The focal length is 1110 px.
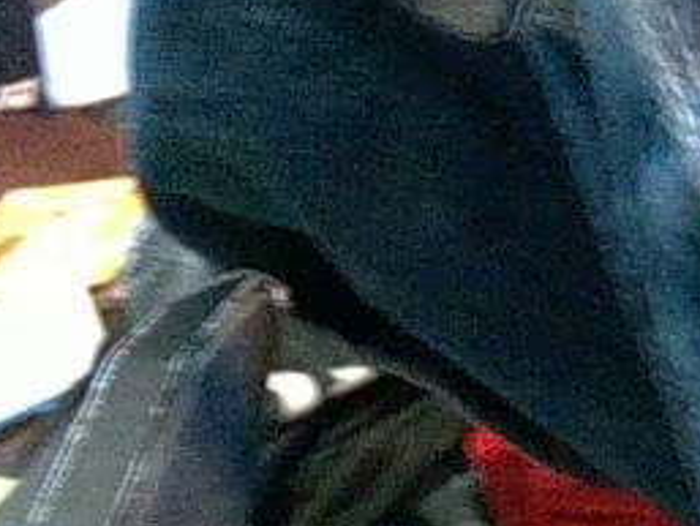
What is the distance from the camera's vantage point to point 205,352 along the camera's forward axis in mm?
95

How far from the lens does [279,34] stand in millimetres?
128

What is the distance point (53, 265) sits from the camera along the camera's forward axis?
64.8 centimetres

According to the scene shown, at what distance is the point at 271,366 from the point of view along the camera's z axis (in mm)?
109

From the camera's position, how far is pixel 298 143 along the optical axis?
5.20 inches

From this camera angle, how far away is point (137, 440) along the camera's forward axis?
0.083m

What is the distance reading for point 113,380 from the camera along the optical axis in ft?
0.293
